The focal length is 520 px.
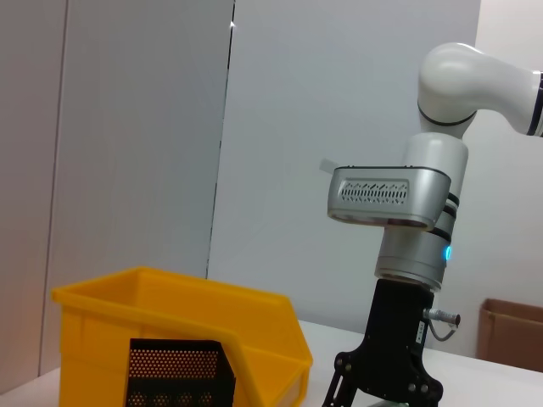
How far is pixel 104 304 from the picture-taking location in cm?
44.9

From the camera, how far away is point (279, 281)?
905 millimetres

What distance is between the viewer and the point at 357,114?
856mm

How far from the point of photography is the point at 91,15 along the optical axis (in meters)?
0.566

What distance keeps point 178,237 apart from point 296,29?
0.402 meters

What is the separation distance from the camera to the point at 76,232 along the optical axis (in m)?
0.585

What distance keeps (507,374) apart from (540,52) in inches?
75.20

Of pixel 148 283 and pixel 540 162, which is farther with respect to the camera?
pixel 540 162

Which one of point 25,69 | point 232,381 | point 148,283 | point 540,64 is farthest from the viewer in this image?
point 540,64

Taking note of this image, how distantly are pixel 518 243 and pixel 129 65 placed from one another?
7.703 feet

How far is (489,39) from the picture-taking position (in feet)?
7.567

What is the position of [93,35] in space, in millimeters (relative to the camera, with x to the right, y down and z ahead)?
(-188, -188, 572)

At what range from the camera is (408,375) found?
1.414ft

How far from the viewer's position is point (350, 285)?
871 millimetres

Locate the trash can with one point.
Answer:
(170, 315)

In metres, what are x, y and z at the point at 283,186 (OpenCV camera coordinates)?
(0.031, -0.035, 0.896)

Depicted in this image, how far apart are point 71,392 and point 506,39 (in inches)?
92.55

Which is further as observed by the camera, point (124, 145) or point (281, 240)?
point (281, 240)

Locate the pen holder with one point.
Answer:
(179, 373)
